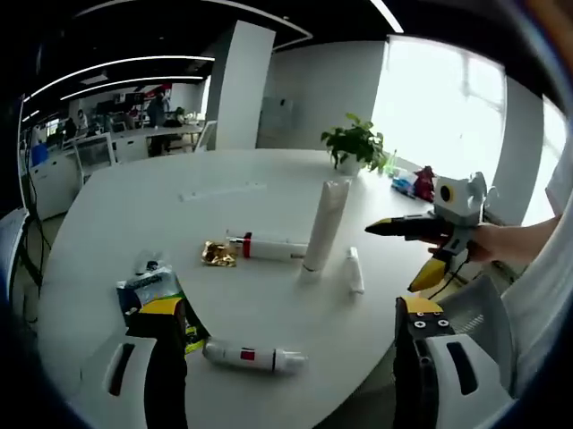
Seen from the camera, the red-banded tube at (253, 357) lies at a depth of 163 mm.
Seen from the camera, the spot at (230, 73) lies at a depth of 2093 mm.
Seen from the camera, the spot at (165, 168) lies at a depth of 688 mm.
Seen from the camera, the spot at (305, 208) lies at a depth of 565 mm.
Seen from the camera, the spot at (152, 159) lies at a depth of 790 mm.
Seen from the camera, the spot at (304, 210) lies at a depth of 555 mm.
